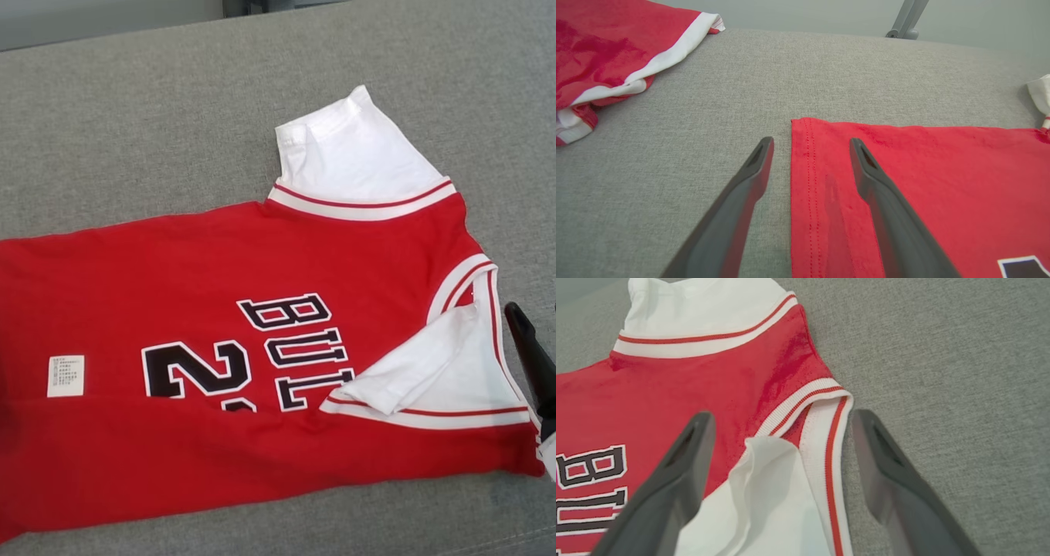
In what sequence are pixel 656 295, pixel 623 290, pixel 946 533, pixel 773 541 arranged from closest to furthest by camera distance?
pixel 946 533
pixel 773 541
pixel 656 295
pixel 623 290

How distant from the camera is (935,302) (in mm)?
214

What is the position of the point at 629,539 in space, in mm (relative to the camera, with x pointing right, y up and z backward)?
(-34, -24, -65)

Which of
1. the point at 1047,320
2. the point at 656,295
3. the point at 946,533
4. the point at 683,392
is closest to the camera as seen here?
the point at 946,533

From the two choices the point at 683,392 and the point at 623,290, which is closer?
the point at 683,392

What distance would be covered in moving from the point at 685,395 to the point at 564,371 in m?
0.17

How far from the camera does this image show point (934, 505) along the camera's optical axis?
7.7 cm

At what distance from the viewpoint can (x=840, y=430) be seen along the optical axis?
7.12 inches

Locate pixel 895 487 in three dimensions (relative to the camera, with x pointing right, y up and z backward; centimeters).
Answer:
(2.1, -1.6, -8.2)

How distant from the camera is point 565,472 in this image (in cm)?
23.1

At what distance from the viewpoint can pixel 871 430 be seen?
0.10 meters

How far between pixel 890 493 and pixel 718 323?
0.21 metres

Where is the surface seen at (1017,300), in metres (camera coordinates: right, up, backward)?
(0.121, 0.066, -0.198)

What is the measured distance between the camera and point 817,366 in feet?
0.67

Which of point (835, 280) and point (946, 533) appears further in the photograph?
point (835, 280)

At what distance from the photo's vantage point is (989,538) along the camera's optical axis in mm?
150

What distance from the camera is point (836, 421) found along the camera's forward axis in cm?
18.5

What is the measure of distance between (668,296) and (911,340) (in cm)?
20.4

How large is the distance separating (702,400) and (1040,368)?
189 mm

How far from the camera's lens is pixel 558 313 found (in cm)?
40.3

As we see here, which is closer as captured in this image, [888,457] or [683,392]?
[888,457]

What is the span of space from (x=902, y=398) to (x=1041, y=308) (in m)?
0.09

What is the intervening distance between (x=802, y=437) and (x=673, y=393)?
108 millimetres
